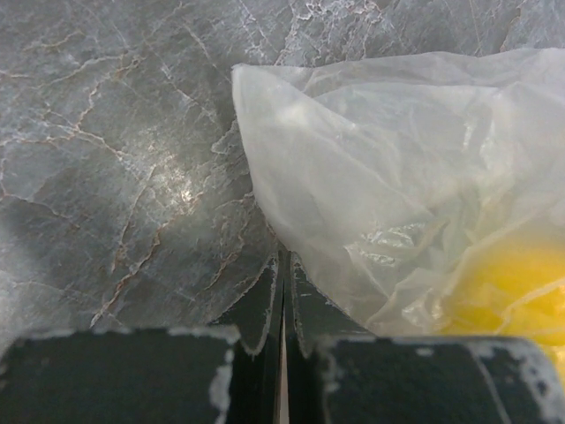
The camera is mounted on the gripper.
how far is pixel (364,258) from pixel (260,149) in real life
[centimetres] 6.7
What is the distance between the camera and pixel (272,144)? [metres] 0.144
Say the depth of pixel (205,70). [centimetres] 12.7
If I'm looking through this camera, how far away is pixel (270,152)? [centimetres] 14.4
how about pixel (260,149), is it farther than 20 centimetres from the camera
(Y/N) N.
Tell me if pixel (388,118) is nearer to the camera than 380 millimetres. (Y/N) Y.
